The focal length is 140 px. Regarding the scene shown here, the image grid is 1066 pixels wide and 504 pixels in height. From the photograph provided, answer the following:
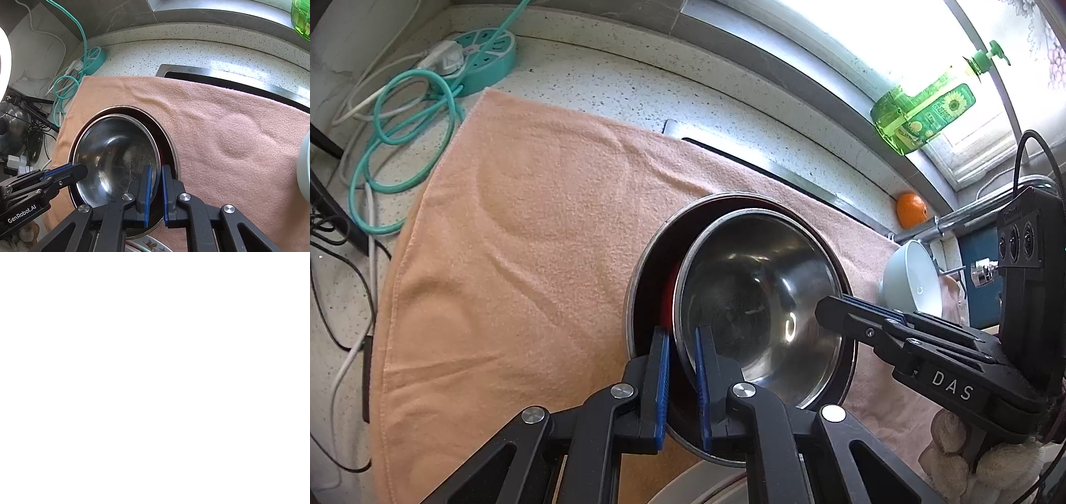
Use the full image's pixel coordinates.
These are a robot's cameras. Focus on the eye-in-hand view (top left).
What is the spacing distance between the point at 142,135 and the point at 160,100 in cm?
8.8

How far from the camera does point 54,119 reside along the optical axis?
1.169 feet

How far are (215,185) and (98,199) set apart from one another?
14.8 cm

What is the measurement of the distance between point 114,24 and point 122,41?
6.7 cm

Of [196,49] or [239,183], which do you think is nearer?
[239,183]

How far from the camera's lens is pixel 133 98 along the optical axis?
249 millimetres

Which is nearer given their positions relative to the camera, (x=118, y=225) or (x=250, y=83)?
(x=118, y=225)

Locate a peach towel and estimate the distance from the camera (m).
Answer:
(236, 133), 0.166 m

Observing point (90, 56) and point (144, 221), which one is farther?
point (90, 56)

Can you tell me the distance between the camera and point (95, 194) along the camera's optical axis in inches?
6.11

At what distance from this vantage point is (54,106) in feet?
1.358

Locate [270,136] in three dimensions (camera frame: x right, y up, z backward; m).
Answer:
(0.157, -0.012, -0.147)

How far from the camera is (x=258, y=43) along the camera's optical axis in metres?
0.209

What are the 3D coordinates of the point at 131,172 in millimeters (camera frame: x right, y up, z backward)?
(-28, -57, -166)

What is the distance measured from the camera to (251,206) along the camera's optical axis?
125 mm

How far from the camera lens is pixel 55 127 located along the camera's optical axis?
34.4 cm

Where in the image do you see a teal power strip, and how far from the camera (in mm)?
[93, 60], 369 mm

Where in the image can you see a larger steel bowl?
(167, 138)

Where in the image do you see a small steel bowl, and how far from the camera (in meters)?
(114, 157), 0.176 meters

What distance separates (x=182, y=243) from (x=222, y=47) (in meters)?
0.378

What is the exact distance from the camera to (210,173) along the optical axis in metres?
0.162
